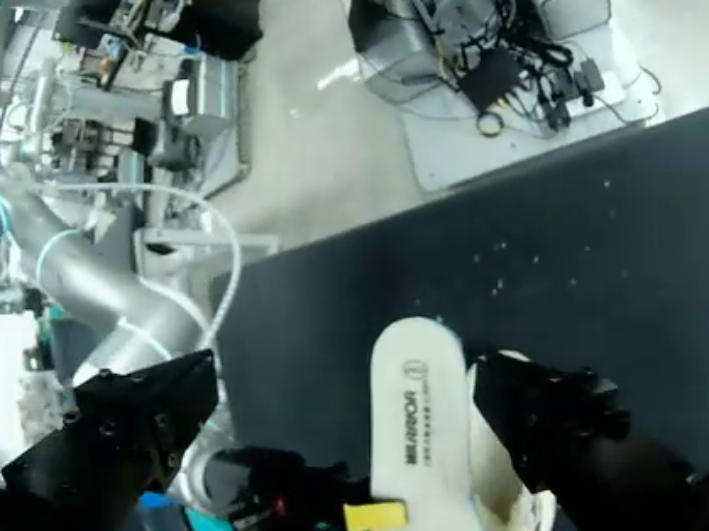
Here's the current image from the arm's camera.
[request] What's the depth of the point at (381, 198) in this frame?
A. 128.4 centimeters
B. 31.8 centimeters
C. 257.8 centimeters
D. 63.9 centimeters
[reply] A
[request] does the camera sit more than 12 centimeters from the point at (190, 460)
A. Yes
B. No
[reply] A
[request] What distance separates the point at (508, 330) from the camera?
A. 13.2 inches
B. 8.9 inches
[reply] A
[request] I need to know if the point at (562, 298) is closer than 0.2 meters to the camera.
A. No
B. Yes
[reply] A
